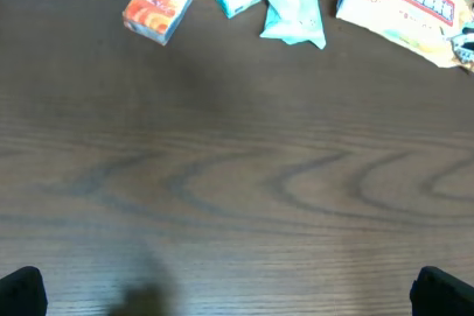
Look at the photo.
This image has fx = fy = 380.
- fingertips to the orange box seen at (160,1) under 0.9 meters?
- yes
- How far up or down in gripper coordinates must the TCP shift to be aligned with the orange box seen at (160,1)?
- 0.041 meters up
